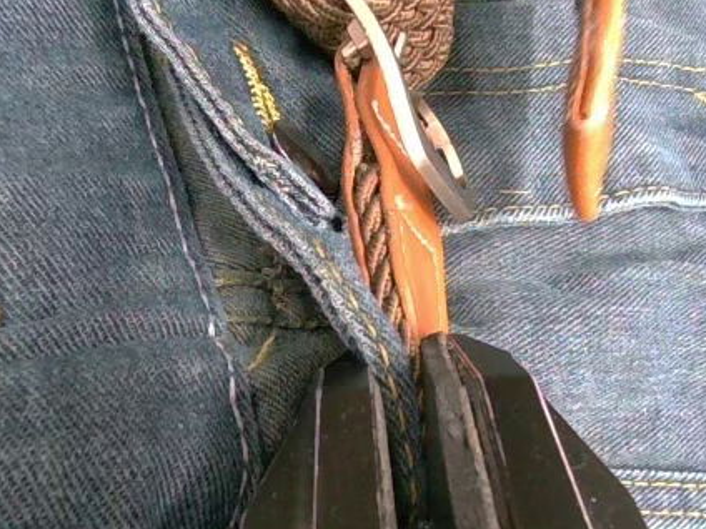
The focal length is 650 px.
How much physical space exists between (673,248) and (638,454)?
52 millimetres

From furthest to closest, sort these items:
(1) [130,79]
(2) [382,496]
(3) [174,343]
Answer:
(1) [130,79] > (3) [174,343] > (2) [382,496]

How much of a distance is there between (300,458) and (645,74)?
0.511ft

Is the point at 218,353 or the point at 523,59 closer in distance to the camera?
the point at 218,353

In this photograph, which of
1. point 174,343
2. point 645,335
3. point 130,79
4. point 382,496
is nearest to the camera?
point 382,496

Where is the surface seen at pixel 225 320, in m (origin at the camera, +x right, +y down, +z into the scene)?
(-0.020, 0.009, 0.103)

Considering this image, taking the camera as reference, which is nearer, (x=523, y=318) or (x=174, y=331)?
(x=174, y=331)

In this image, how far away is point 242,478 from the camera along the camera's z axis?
87 mm

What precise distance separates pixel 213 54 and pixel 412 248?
0.150 feet

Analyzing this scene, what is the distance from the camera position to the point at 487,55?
0.530 ft

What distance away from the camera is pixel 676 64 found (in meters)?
0.184

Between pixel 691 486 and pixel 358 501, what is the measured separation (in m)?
0.103

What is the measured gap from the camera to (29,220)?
3.83 inches

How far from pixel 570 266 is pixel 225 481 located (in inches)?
3.47

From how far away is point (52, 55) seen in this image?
11.6 centimetres

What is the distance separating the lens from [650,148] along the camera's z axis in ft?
0.532

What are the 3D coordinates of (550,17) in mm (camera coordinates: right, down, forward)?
(51, -63, 170)

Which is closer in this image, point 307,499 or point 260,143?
point 307,499

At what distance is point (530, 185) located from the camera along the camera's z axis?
145mm

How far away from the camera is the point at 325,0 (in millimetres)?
114

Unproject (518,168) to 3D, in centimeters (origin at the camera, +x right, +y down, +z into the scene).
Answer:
(3.7, -2.1, 14.6)

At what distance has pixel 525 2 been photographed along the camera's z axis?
171 millimetres

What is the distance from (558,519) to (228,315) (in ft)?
0.200
